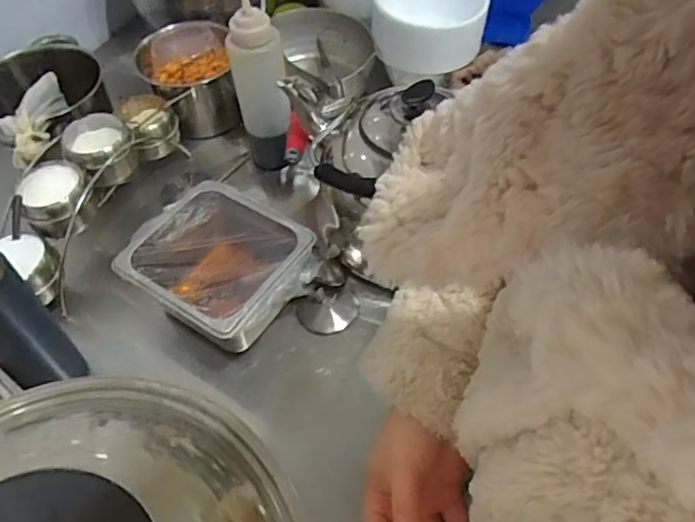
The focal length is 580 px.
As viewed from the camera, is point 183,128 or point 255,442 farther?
point 183,128

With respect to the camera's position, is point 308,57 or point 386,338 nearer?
point 386,338

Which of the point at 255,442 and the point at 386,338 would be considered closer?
the point at 255,442

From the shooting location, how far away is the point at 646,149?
0.183 m

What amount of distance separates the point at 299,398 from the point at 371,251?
402 mm

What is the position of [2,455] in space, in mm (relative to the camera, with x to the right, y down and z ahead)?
(-227, 128, 379)

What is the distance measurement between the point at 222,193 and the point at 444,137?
47.9 centimetres

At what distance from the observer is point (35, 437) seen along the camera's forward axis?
388mm

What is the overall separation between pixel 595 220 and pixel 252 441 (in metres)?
0.275

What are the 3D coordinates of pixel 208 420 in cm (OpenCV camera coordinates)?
(-9.8, 11.2, 40.6)

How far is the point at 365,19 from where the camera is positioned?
0.975 meters

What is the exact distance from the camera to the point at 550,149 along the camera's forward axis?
20.5cm

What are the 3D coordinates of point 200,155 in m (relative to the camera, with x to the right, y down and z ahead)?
(-0.225, -0.162, 0.877)

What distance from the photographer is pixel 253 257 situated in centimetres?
64.0

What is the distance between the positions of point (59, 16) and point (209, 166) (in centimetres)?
50.9

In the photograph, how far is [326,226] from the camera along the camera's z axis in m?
0.770

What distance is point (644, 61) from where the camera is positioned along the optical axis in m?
0.178

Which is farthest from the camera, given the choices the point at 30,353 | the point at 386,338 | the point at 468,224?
the point at 30,353

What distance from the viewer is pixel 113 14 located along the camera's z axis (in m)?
1.057

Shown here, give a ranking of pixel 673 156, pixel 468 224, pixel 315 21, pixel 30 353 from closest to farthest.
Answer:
pixel 673 156 → pixel 468 224 → pixel 30 353 → pixel 315 21

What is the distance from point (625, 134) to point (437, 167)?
0.093 m

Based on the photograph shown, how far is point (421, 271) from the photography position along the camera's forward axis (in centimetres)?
25.0
